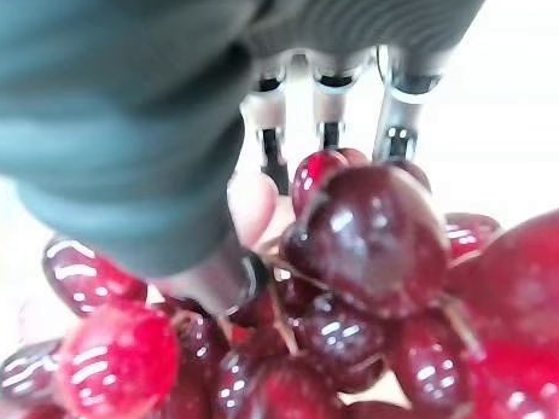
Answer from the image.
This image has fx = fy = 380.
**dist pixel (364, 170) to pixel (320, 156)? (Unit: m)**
Measured point to point, pixel (364, 170) and pixel (320, 156) are 0.060 m apart.

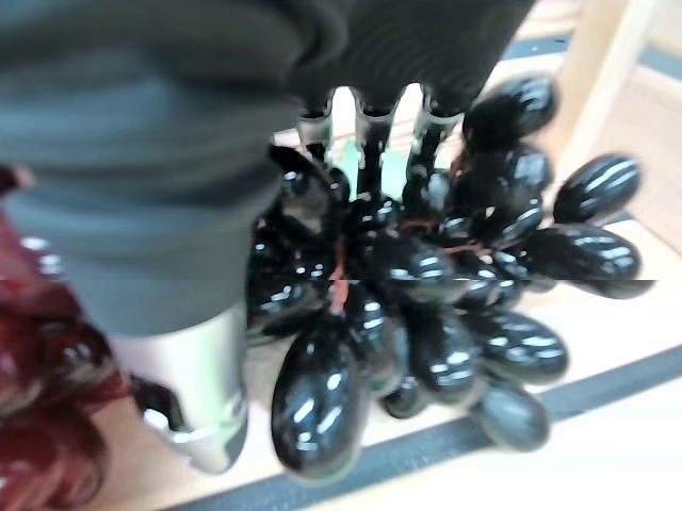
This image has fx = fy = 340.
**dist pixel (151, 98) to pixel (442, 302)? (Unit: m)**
Measured point to point, pixel (151, 98) and pixel (442, 302) are 0.076 m apart.

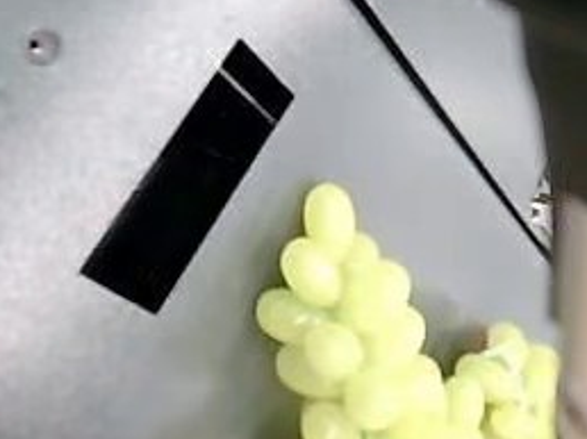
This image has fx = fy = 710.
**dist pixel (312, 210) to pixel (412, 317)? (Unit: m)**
Measured point to point, pixel (312, 210) and pixel (412, 317) are 0.054 m apart.

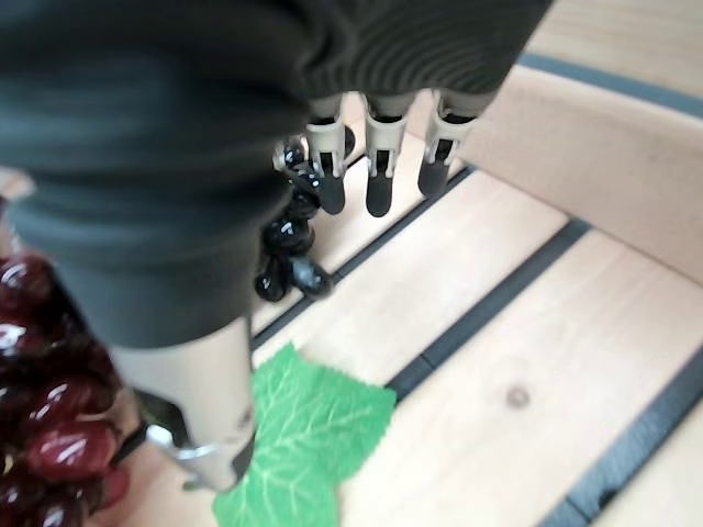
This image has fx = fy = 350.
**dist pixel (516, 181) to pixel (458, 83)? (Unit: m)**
Measured point to point, pixel (516, 181) and pixel (458, 83) are 0.163 m apart.

